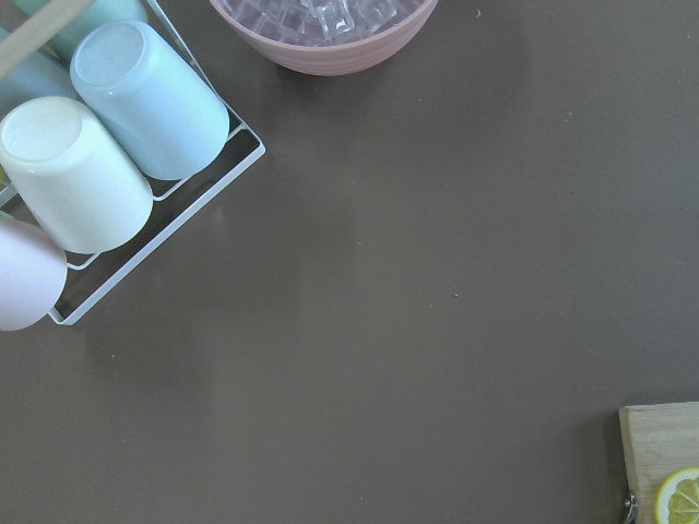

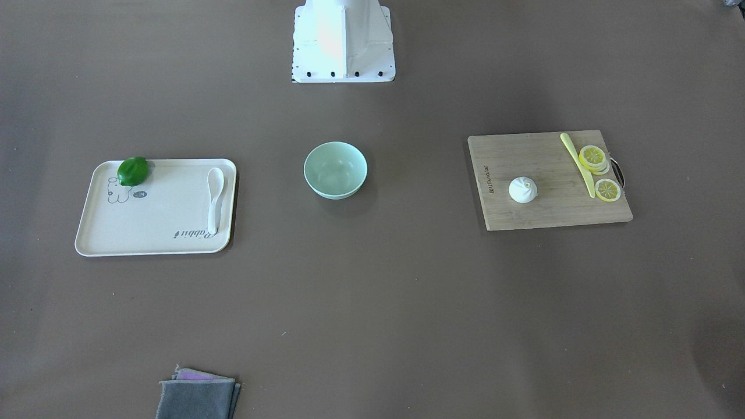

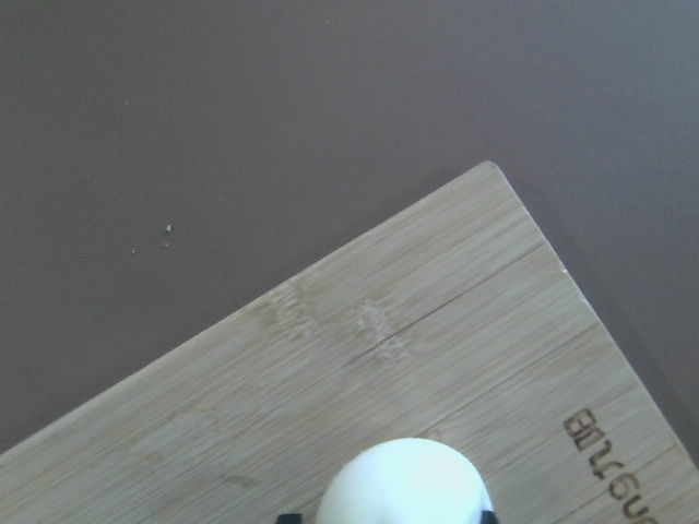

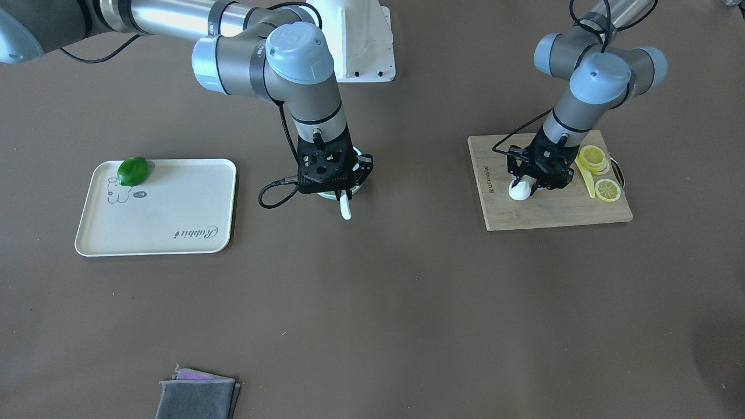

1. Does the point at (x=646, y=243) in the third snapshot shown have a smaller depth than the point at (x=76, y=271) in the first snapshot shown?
Yep
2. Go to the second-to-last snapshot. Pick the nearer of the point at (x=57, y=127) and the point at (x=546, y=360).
The point at (x=546, y=360)
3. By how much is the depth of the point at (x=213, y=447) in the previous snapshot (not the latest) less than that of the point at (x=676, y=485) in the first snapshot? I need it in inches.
7.6 inches
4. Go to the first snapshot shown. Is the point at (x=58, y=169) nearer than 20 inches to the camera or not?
Yep
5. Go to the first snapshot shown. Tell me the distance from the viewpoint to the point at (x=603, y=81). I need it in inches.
17.1 inches
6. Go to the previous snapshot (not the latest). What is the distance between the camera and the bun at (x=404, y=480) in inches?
5.7 inches
